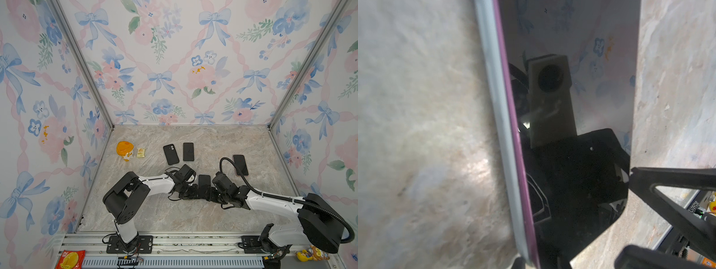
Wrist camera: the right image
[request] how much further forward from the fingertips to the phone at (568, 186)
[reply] roughly 1.6 cm
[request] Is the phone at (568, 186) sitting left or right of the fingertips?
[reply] right
